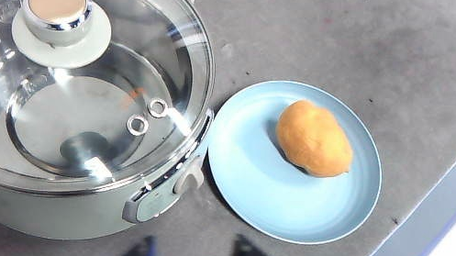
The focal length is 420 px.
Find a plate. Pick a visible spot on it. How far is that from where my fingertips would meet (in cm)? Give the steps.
Where the fingertips would meet: at (193, 249), depth: about 13.3 cm
Plate: at (294, 205), depth: about 45.9 cm
Ahead = object depth - fingertip depth = 45.9 - 13.3 = 32.6 cm
Right of the fingertips: about 11.0 cm
Down from the fingertips: about 1.9 cm
Straight-line distance = sqrt(ahead^2 + right^2 + down^2) = sqrt(32.6^2 + 11.0^2 + 1.9^2) = 34.5 cm
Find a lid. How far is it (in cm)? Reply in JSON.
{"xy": [31, 116], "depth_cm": 40.9}
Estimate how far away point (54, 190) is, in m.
0.295
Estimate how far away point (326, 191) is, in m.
0.472
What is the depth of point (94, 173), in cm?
30.7
